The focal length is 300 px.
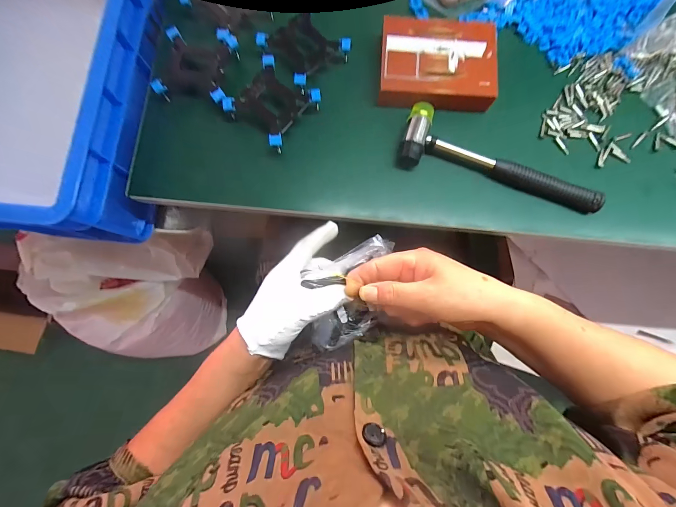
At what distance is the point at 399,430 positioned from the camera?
21.9 cm

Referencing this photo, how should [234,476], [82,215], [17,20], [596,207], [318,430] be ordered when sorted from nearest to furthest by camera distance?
[234,476] → [318,430] → [82,215] → [596,207] → [17,20]

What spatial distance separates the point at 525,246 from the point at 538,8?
0.56 metres

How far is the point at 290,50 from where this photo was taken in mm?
372

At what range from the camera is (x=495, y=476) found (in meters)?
0.17

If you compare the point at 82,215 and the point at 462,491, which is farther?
the point at 82,215

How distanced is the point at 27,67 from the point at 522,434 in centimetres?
123.8

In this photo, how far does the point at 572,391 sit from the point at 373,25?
0.47m

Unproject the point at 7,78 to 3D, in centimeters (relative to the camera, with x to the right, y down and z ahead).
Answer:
(-81.5, -43.0, 73.5)

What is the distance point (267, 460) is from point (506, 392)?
18.2cm

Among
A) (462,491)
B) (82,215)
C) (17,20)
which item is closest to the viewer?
(462,491)

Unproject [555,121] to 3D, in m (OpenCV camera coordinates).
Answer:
(0.272, -0.165, 0.378)

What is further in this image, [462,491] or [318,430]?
[318,430]

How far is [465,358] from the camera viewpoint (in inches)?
10.39

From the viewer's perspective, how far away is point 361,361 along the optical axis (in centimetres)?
26.1

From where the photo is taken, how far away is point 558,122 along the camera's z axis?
1.242 ft

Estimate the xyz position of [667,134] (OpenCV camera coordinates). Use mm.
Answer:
(412, -149, 378)

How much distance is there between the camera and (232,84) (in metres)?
0.39

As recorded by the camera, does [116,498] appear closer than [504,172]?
Yes

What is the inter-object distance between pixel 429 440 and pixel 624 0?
0.59 metres

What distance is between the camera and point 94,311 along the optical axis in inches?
29.03

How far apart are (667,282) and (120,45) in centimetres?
121.3

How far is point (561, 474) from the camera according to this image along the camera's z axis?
179mm
